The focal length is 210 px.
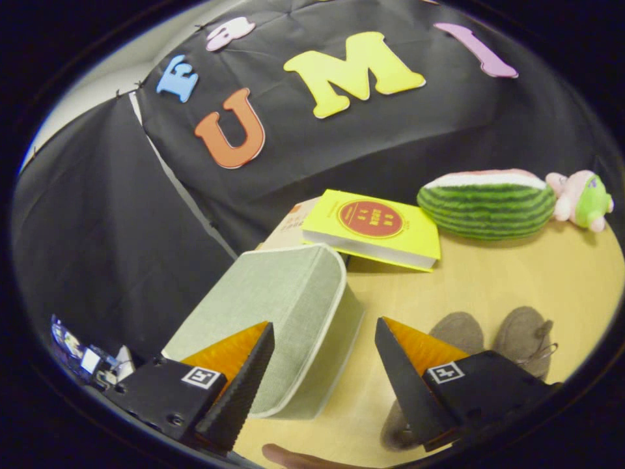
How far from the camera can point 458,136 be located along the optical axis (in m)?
0.42

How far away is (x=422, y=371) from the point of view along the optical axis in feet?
0.22

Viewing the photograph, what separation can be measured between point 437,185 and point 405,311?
27.3cm

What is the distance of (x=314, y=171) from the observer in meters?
0.66

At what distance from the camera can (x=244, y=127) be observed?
649mm

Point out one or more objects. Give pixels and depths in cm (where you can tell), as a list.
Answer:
- small pink-and-green plush toy (582, 199)
- wooden table (484, 279): 25.5 cm
- yellow book (376, 228): 38.0 cm
- pale green fabric storage box (281, 305)
- plush watermelon slice (487, 202): 25.2 cm

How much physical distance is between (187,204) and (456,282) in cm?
114.9

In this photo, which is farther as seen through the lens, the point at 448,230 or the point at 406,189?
the point at 406,189

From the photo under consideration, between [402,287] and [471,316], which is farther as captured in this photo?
[402,287]

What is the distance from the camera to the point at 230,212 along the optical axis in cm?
92.5

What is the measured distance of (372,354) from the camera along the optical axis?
25.3cm

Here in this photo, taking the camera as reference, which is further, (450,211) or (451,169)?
(451,169)

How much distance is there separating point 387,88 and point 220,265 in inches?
44.43

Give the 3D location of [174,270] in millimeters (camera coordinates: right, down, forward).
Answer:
(-667, 196, 838)

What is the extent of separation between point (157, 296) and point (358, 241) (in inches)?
38.08

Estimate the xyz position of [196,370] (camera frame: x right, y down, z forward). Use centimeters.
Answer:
(-5.3, 7.0, 6.3)

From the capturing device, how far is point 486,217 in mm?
265

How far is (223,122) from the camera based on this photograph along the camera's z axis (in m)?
0.66
